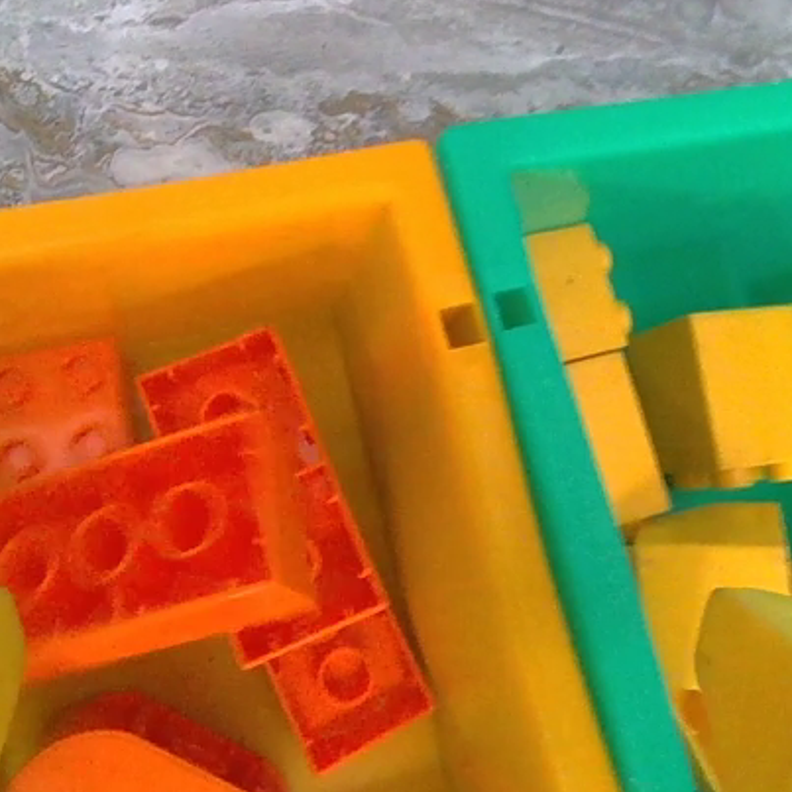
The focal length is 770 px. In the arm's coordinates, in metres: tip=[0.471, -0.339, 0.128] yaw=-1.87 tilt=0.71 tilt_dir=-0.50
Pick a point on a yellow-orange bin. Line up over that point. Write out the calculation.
Yellow-orange bin: pixel (417, 362)
Where the gripper would land: (310, 598)
Offset right in the picture ≈ 0.016 m
Offset up in the picture ≈ 0.042 m
Picture right, in the arm's axes = (cos(yaw), sin(yaw)) = (cos(-1.87), sin(-1.87)) = (-0.295, -0.956)
Picture up, in the arm's axes = (-sin(yaw), cos(yaw)) = (0.956, -0.295)
Move = offset right × picture right + offset up × picture up = 0.016 × (-0.295, -0.956) + 0.042 × (0.956, -0.295) = (0.035, -0.028) m
Goal = tip + move = (0.471, -0.339) + (0.035, -0.028) = (0.506, -0.367) m
Length of the move = √(0.035² + (-0.028)²) = 0.045 m
Lined up to begin with (within 0.02 m)? 0.045 ≥ 0.02, so no
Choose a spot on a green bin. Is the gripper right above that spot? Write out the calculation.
Green bin: pixel (574, 519)
Where the gripper would land: (310, 598)
Offset right in the picture ≈ 0.040 m
Offset up in the picture ≈ 0.014 m
Picture right, in the arm's axes = (cos(yaw), sin(yaw)) = (cos(-1.87), sin(-1.87)) = (-0.295, -0.956)
Picture up, in the arm's axes = (-sin(yaw), cos(yaw)) = (0.956, -0.295)
Move = offset right × picture right + offset up × picture up = 0.040 × (-0.295, -0.956) + 0.014 × (0.956, -0.295) = (0.002, -0.042) m
Goal = tip + move = (0.471, -0.339) + (0.002, -0.042) = (0.473, -0.381) m
Length of the move = √(0.002² + (-0.042)²) = 0.042 m
Lined up (within 0.02 m)? 0.042 ≥ 0.02, so no
